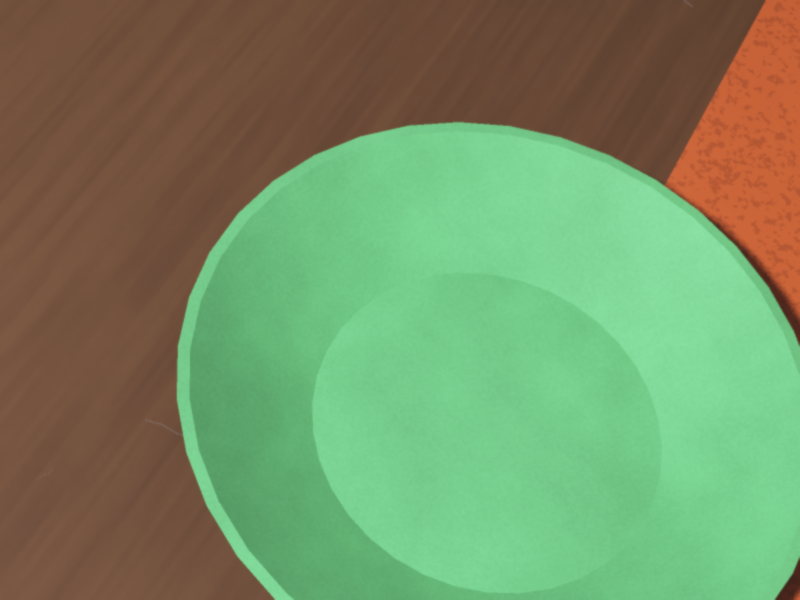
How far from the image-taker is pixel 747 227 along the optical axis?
51.6 cm

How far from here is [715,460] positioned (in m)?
0.461

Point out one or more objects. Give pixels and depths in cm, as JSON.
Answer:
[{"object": "plate", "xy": [490, 381], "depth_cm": 46.8}]

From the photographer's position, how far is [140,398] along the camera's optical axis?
17.80 inches

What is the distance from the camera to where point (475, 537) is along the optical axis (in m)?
0.443

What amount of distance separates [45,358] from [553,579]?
0.140 m

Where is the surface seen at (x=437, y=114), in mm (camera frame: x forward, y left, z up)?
(518, -11, 54)

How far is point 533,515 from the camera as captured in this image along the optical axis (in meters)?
0.449

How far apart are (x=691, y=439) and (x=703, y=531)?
2.8 cm

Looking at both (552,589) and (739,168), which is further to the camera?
(739,168)

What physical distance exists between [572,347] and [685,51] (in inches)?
4.81

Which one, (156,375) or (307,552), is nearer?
(307,552)

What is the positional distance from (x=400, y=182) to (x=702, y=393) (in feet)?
0.323

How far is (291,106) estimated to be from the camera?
0.509 m

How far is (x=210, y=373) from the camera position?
435mm

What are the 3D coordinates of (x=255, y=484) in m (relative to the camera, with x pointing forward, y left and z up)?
(0.426, 0.035, -0.044)

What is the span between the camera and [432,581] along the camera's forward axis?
43.4cm

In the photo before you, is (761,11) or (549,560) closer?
(549,560)
